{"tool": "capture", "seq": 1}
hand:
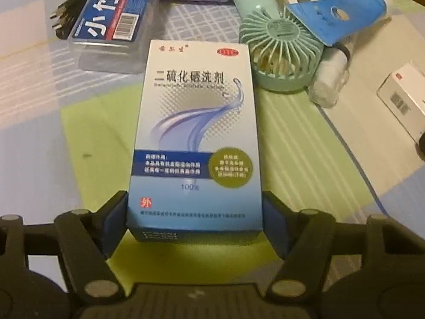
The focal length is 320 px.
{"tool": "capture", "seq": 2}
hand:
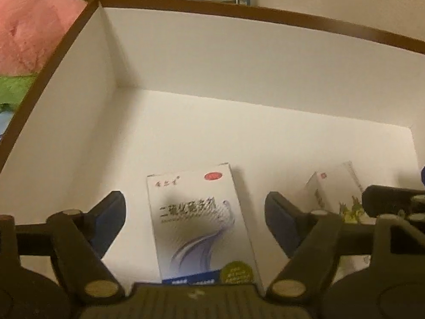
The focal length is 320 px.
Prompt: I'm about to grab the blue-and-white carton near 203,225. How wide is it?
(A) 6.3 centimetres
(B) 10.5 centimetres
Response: (A)

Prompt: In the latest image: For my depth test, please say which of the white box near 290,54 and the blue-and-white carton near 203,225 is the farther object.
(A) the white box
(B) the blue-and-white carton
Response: (A)

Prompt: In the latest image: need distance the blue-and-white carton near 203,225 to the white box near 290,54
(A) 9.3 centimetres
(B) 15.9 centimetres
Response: (B)

